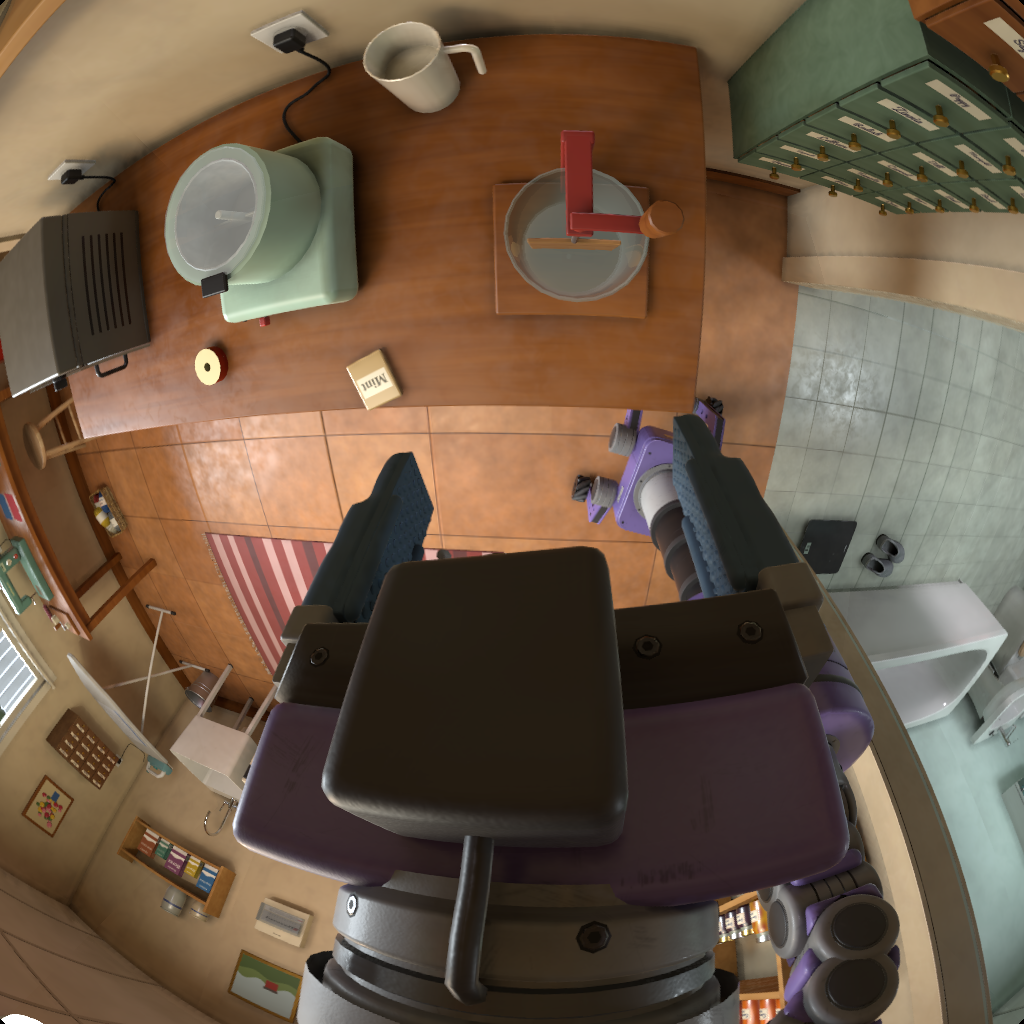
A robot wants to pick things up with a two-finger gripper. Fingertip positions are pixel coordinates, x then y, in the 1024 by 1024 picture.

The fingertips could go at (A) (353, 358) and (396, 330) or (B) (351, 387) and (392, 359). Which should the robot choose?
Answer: B

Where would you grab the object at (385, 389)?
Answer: [[357, 397], [395, 365]]

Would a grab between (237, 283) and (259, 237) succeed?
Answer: No

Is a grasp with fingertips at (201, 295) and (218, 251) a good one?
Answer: Yes

